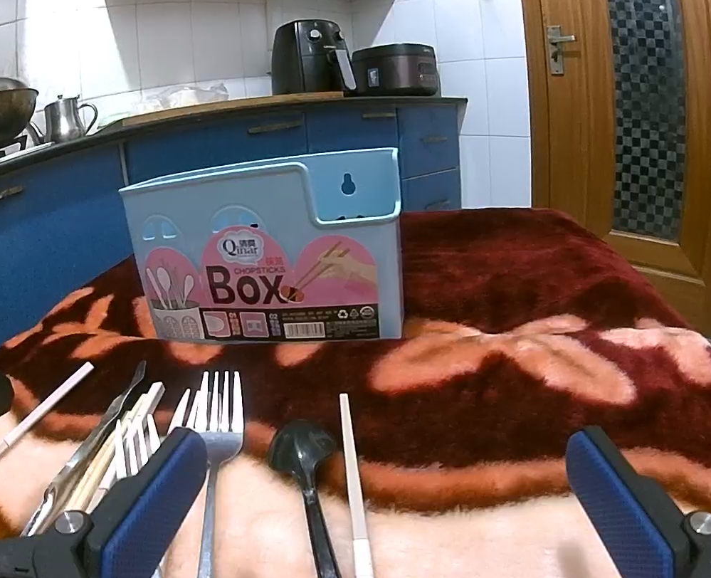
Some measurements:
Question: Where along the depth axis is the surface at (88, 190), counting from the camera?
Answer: Roughly 670 mm from the viewpoint.

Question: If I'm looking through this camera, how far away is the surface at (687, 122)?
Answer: The surface at (687, 122) sits about 997 mm away.

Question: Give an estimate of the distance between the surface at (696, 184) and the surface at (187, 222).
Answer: Roughly 1444 mm in a straight line.

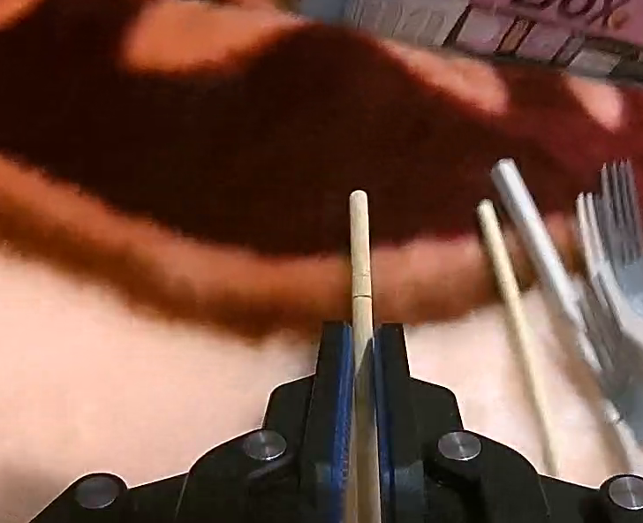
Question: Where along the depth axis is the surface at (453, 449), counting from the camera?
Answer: Roughly 79 mm from the viewpoint.

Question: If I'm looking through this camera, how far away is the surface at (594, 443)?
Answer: The surface at (594, 443) sits about 135 mm away.

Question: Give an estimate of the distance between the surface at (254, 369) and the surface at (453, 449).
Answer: Roughly 61 mm in a straight line.

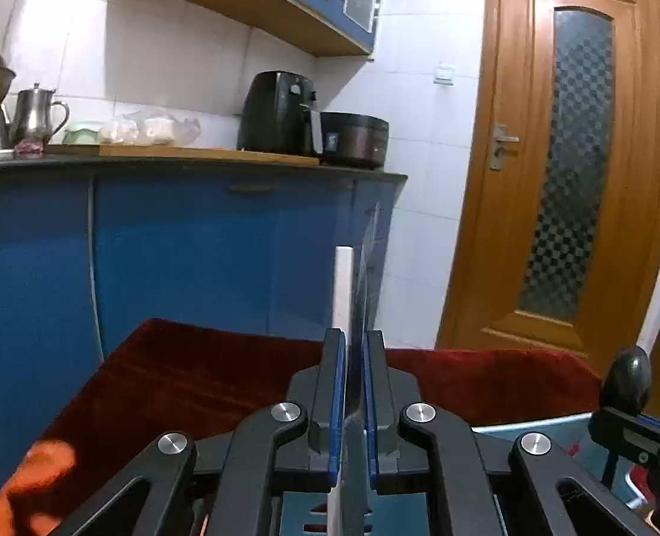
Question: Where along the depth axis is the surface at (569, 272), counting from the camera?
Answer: Roughly 1207 mm from the viewpoint.

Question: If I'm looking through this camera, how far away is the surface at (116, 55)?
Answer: The surface at (116, 55) sits about 796 mm away.

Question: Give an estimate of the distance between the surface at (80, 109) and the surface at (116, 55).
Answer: Roughly 189 mm in a straight line.

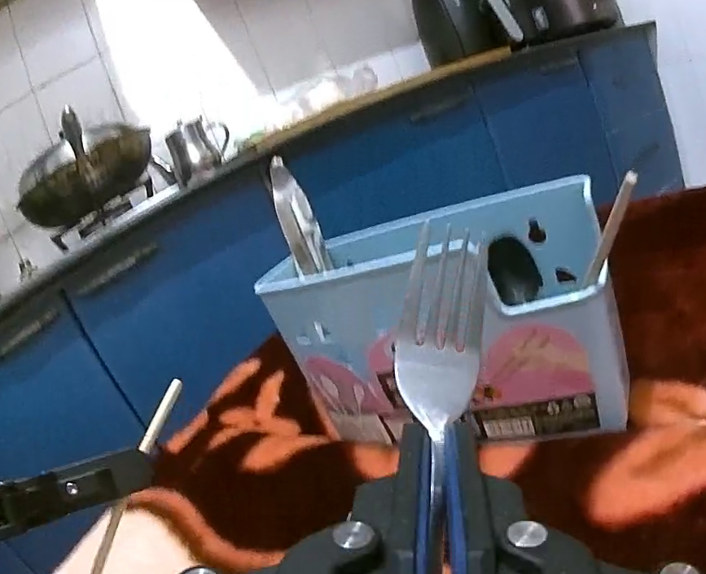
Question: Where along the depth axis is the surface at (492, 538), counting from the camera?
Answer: Roughly 76 mm from the viewpoint.

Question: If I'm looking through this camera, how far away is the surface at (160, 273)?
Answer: The surface at (160, 273) sits about 747 mm away.

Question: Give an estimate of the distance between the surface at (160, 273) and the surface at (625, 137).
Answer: Roughly 1188 mm in a straight line.

